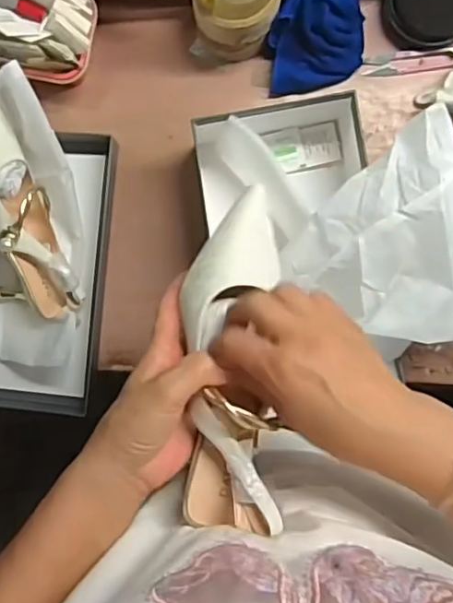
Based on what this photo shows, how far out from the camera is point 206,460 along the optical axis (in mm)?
411

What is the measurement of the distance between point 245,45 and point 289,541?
475 millimetres

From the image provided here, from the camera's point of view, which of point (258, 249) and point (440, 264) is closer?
point (258, 249)

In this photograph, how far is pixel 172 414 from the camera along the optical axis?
37.5 centimetres

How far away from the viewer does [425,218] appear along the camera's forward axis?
0.51m

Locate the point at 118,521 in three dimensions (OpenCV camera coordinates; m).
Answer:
(-0.073, 0.143, 0.390)

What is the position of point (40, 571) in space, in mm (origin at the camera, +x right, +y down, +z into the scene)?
(-116, 165, 361)

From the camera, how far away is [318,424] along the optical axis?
356 mm

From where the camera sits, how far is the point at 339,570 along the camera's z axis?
0.32 m

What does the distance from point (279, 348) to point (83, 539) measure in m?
0.17

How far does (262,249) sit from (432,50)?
364mm

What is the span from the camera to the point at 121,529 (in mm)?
394

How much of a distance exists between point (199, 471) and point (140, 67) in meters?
0.46

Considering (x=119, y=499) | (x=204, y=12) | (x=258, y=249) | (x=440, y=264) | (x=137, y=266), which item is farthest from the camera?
(x=137, y=266)

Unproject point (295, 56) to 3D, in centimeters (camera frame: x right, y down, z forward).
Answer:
(6.9, -25.8, 62.8)

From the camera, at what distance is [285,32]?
61.8 centimetres

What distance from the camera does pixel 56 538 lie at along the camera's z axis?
368 mm

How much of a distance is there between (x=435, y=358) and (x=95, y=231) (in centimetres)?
38.4

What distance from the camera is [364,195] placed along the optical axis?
52.7cm

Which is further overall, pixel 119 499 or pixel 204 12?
pixel 204 12

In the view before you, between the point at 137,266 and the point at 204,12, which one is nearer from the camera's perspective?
the point at 204,12

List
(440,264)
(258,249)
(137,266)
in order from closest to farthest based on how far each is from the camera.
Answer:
(258,249), (440,264), (137,266)

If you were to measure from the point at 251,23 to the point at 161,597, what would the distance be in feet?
1.70
